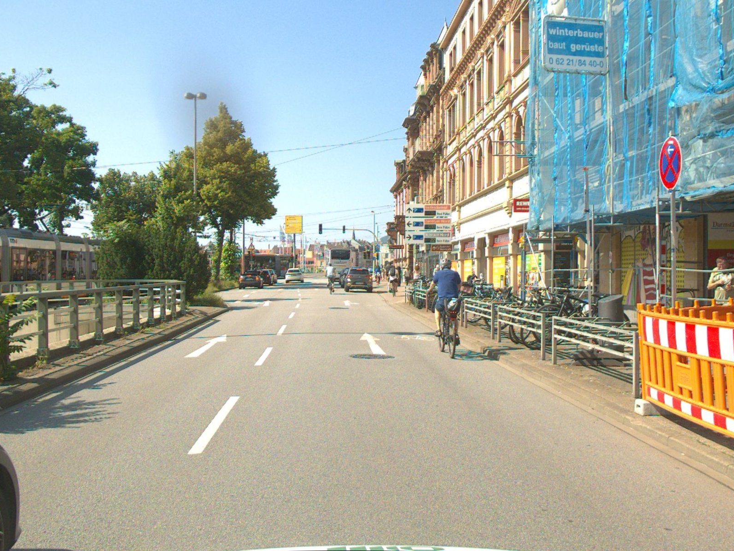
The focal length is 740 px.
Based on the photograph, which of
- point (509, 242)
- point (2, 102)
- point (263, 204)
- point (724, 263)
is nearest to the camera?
point (724, 263)

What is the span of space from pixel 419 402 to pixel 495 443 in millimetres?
2166

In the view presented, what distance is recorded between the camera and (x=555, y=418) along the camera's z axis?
321 inches

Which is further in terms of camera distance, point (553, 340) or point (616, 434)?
point (553, 340)

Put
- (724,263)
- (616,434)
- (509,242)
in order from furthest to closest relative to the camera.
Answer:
(509,242)
(724,263)
(616,434)

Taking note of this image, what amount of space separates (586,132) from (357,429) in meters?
12.6

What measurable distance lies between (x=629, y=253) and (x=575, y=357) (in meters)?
8.97

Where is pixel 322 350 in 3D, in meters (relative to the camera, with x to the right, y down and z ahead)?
(-0.89, 1.41, 14.57)

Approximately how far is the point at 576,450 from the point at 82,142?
61.6 metres

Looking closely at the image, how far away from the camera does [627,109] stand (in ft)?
51.1

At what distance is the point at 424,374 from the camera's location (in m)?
11.3

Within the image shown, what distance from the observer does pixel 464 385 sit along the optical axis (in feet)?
33.7

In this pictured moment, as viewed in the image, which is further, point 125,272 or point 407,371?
point 125,272

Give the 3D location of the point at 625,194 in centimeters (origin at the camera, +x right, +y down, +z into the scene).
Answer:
(536, -159, 1548)

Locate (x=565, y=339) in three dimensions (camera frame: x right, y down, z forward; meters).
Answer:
(3.51, 1.07, 13.21)

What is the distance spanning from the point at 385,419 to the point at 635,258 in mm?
14385

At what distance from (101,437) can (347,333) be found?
11.0 meters

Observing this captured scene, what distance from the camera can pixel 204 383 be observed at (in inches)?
417

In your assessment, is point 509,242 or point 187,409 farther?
point 509,242

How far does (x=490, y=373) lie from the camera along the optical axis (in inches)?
454

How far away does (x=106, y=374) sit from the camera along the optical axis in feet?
40.0

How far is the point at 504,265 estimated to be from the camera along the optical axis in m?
34.8

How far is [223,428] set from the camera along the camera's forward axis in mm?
7461
